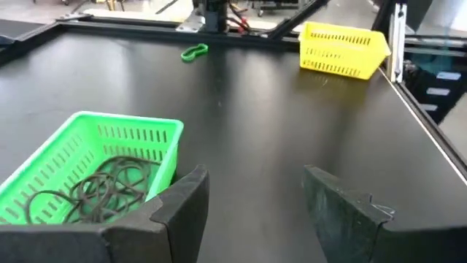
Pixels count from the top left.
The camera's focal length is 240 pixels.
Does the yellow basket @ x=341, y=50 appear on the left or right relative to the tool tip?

Right

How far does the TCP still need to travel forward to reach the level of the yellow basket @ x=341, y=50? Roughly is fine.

34 centimeters

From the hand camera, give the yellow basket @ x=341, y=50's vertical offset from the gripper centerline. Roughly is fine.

Up: 5 centimeters

